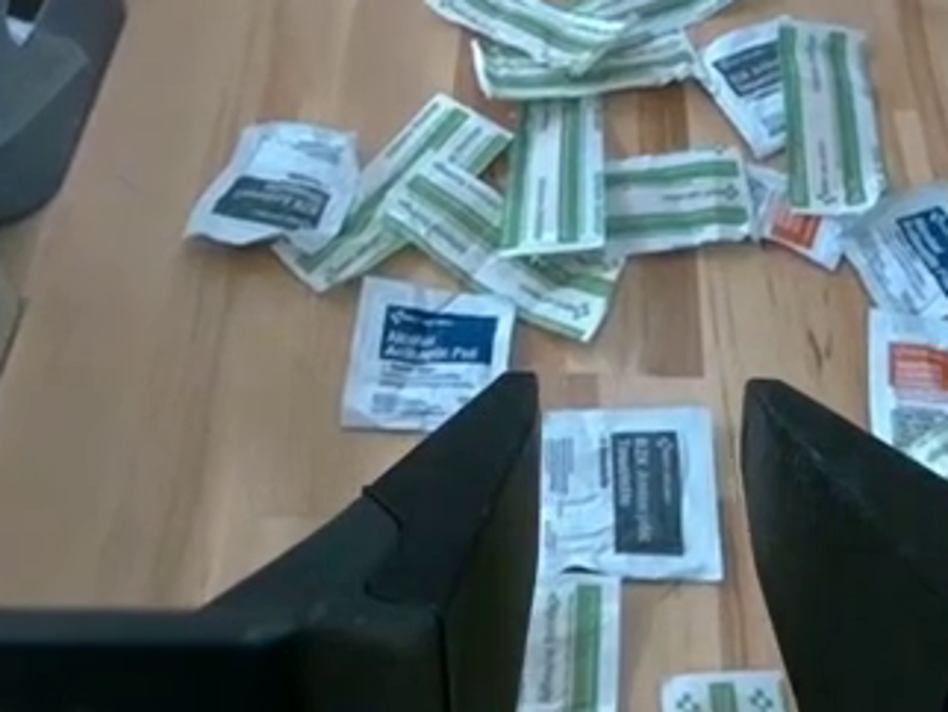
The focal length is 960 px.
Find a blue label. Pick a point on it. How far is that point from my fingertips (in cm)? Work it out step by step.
Where the fingertips would meet: pixel (656, 435), depth ≈ 11.0 cm
Blue label: pixel (428, 336), depth ≈ 30.6 cm
Ahead = object depth − fingertip depth = 30.6 − 11.0 = 19.6 cm
Right of the fingertips ≈ -5.5 cm
Down from the fingertips ≈ 0.3 cm
Total distance = √(ahead² + right² + down²) = √(19.6² + (-5.5)² + 0.3²) = 20.4 cm
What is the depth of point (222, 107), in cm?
35.5
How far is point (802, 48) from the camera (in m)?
0.372
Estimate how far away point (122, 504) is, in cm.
27.8
